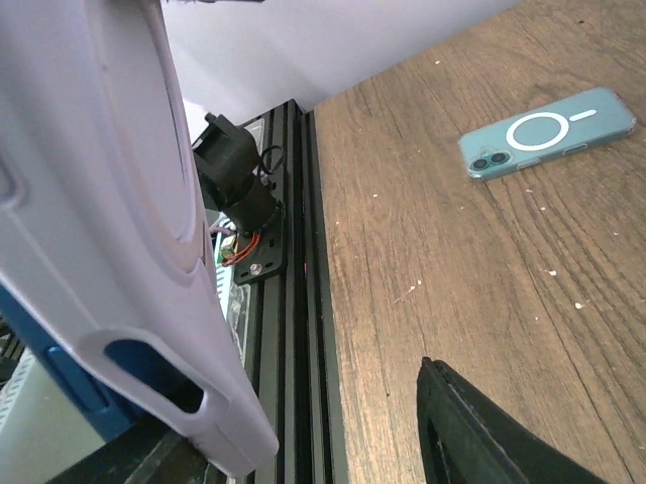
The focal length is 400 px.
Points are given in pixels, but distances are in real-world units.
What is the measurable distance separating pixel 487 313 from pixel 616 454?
0.12 m

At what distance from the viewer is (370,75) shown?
2.318 feet

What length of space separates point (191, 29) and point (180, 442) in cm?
71.1

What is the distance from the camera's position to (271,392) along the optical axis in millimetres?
372

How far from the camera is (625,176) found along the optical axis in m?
0.34

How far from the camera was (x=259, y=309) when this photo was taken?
0.45 m

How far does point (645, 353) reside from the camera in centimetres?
25.6

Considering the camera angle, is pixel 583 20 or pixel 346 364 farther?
pixel 583 20

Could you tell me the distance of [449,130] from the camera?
47.6 centimetres

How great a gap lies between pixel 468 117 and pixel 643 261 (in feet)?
0.84

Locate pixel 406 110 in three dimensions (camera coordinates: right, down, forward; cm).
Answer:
(11.8, -18.2, 54.4)

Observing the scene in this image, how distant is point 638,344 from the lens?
0.26 meters

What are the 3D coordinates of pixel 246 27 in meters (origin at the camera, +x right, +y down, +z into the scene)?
(-0.121, -0.350, 0.638)

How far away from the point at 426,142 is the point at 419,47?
290 millimetres

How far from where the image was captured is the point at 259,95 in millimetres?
727

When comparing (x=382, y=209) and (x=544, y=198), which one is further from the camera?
(x=382, y=209)

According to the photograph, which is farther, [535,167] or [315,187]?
[315,187]

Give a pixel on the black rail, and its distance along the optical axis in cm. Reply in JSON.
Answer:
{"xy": [303, 303], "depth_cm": 42.9}
